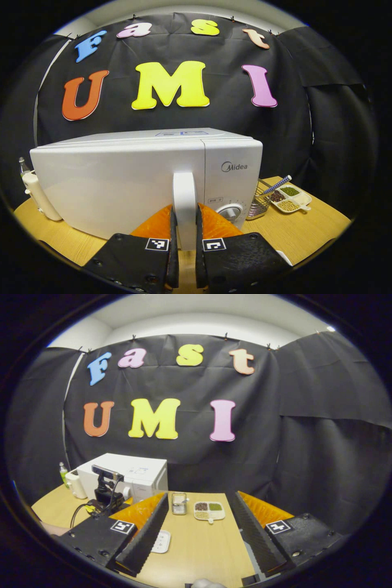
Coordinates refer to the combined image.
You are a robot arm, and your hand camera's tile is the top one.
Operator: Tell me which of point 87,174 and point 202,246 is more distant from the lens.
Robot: Point 87,174.
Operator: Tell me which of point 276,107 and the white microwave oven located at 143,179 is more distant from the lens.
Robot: Point 276,107.
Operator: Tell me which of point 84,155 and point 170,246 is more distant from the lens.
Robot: Point 84,155.
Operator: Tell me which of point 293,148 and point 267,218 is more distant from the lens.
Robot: Point 293,148.
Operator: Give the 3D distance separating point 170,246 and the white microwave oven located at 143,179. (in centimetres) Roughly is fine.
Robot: About 8 cm.
